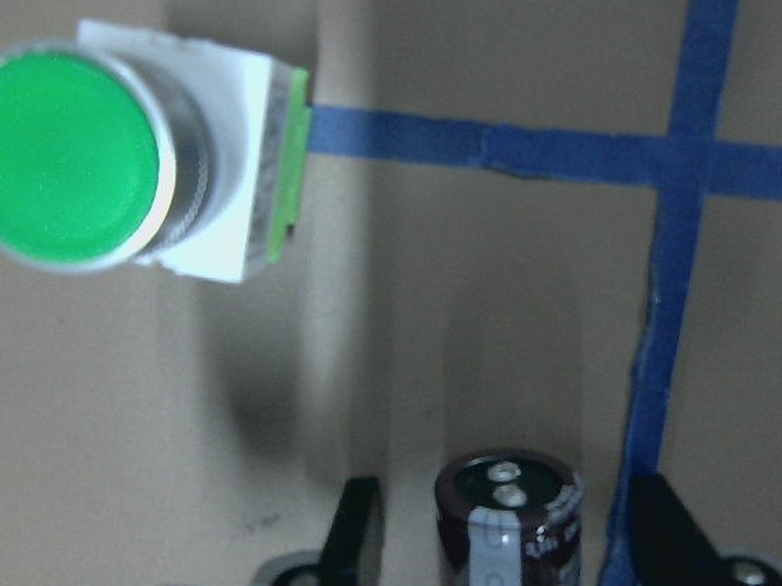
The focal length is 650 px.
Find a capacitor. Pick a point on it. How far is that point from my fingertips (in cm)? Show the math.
Where the fingertips would meet: at (502, 508), depth ≈ 16.0 cm
Capacitor: at (509, 503), depth ≈ 12.5 cm
Ahead = object depth - fingertip depth = 12.5 - 16.0 = -3.5 cm
Right of the fingertips ≈ -0.1 cm
Down from the fingertips ≈ -1.4 cm
Distance = sqrt(ahead^2 + right^2 + down^2) = sqrt((-3.5)^2 + (-0.1)^2 + (-1.4)^2) = 3.8 cm
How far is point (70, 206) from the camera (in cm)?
7.6
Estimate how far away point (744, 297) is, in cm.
14.1
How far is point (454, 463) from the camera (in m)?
0.14
